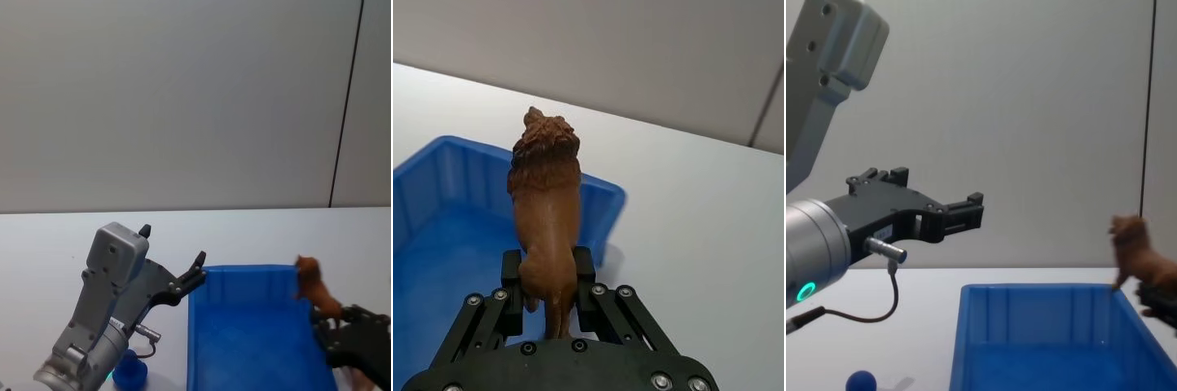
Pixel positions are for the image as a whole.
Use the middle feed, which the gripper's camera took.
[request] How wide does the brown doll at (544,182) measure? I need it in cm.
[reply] about 2.8 cm
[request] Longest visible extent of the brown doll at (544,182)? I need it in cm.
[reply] about 7.9 cm
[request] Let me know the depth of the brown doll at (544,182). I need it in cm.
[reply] about 16.3 cm
